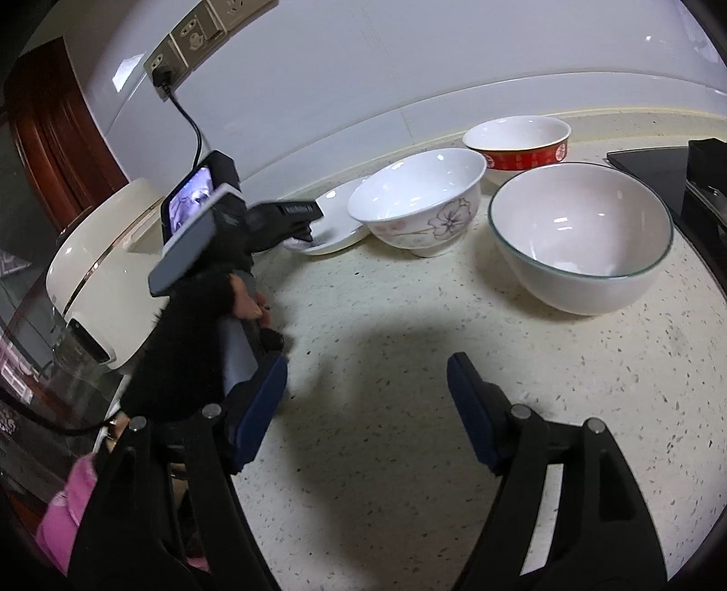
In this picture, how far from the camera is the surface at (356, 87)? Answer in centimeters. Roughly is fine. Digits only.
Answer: 28
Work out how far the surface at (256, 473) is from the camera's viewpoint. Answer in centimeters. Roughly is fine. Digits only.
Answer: 14
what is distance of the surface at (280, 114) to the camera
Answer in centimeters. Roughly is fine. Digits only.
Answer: 31
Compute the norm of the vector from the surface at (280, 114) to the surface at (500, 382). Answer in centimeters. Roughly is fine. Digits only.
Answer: 39
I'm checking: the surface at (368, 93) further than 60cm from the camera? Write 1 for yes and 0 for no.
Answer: 0
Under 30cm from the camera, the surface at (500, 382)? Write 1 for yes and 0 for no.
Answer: 1
